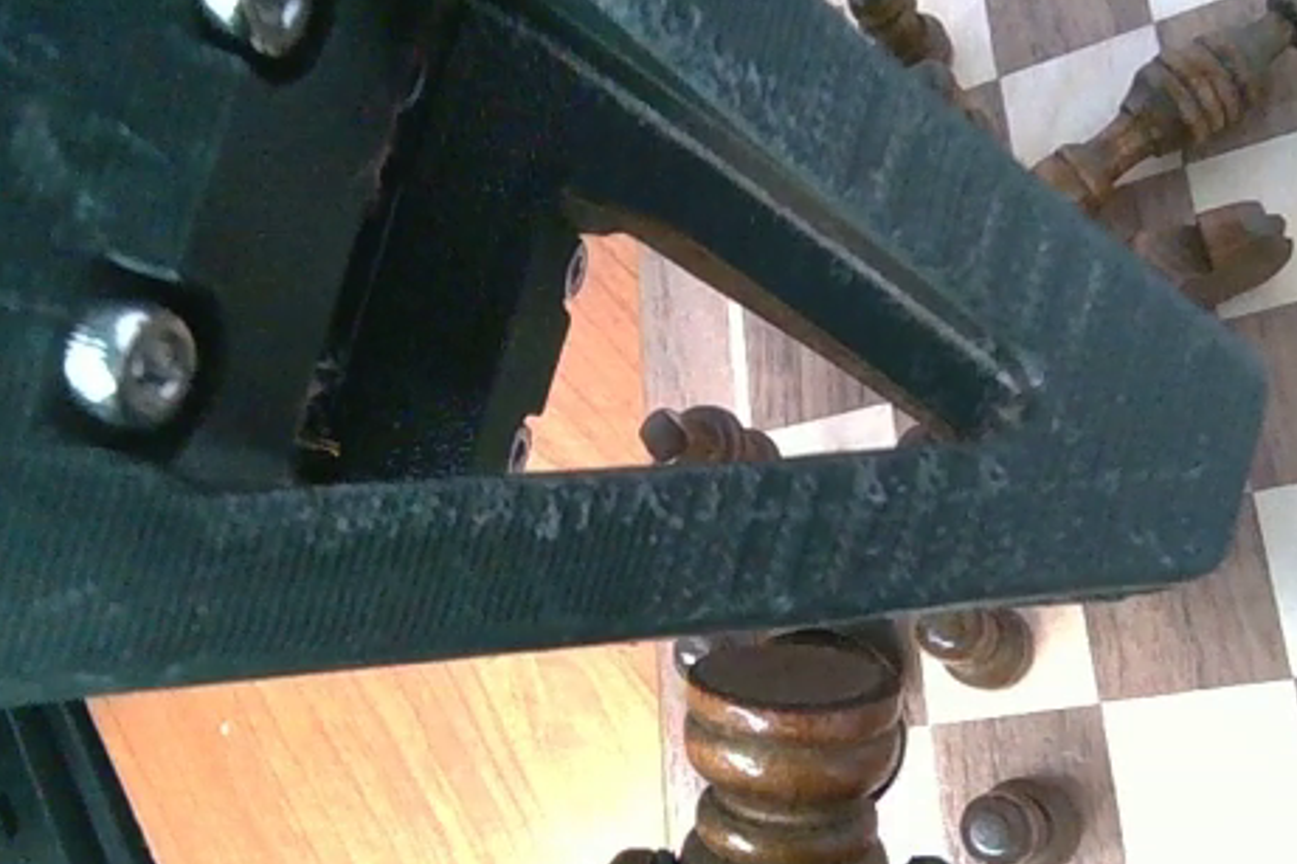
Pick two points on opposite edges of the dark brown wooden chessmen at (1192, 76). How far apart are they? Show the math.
Real size: about 1.6 cm
Opposite edges: (1175, 49), (1224, 127)
Apparent size = sqrt((1224 - 1175)^2 + (127 - 49)^2) = 92 px
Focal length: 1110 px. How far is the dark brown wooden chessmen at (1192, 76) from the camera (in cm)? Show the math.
Depth = focal length * real size / apparent size = 1110 * 1.6 / 92 = 19.3 cm
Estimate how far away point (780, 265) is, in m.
0.10
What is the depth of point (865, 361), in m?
0.10
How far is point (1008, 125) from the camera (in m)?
0.21
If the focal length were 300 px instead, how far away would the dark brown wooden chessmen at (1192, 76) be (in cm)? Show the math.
Depth = focal length * real size / apparent size = 300 * 1.6 / 92 = 5.2 cm
